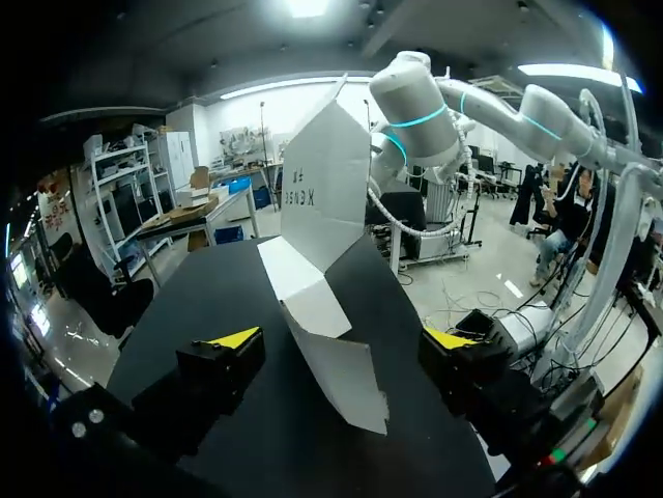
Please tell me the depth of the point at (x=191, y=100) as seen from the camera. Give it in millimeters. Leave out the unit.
2613

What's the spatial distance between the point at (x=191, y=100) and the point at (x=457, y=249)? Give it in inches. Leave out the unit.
197.8

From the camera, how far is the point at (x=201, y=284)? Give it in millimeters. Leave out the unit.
528

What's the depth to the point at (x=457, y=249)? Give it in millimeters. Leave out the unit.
1793

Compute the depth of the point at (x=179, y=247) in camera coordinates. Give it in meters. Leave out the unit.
2.540

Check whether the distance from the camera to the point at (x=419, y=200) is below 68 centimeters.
no

